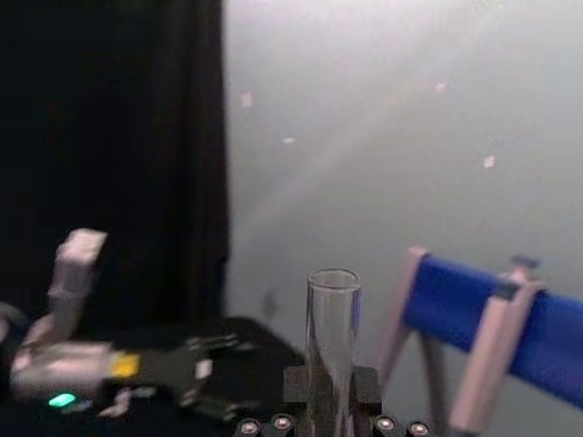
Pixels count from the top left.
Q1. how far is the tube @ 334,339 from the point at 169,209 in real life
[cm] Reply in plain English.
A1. The vector from the point at 169,209 to the tube @ 334,339 has a length of 98 cm.

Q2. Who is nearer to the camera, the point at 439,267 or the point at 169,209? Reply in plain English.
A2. Between the point at 439,267 and the point at 169,209, the lens is nearest to the point at 439,267.

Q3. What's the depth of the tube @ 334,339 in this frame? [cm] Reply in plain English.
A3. The camera sees the tube @ 334,339 at a depth of 14 cm.

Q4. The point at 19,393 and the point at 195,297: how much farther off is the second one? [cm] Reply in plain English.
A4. The offset in depth of the point at 195,297 relative to the point at 19,393 is 66 cm.

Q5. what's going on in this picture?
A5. a clear, open-topped tube stands upright at the gripper, with a blurry robot arm and black curtain on the left and a blue and pale frame in front of a grey wall on the right.

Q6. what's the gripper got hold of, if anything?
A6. a clear cylindrical tube

